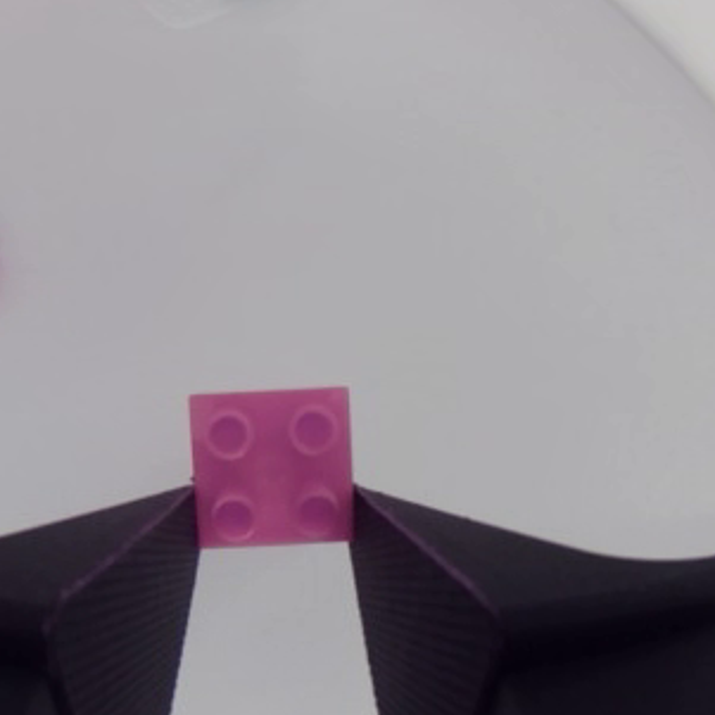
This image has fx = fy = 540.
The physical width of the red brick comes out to 2.9 centimeters.
